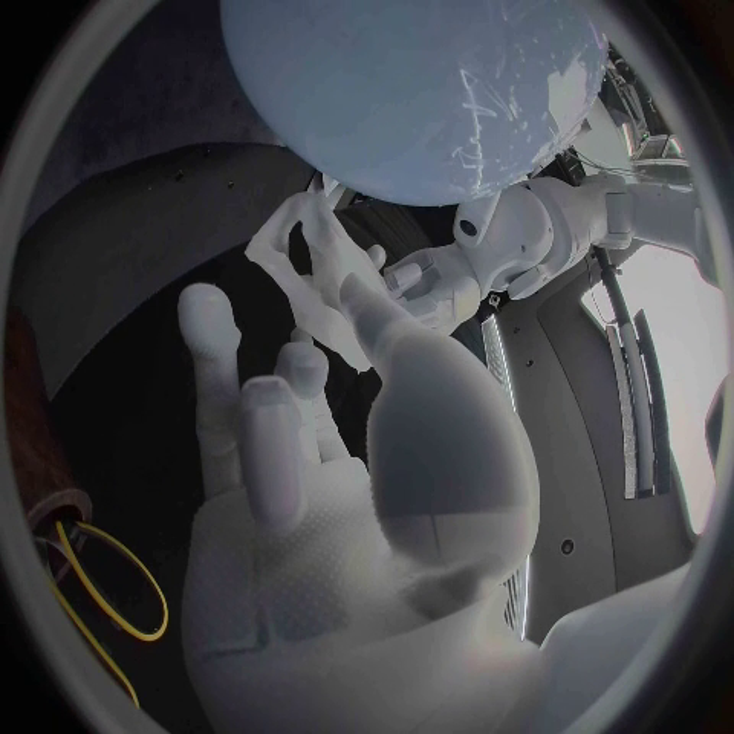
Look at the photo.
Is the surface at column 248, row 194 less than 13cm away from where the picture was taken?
no
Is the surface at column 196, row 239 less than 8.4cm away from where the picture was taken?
no
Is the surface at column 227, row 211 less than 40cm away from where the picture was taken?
yes
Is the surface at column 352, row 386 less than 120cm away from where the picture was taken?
yes
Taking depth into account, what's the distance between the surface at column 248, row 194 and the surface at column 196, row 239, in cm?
7.3cm
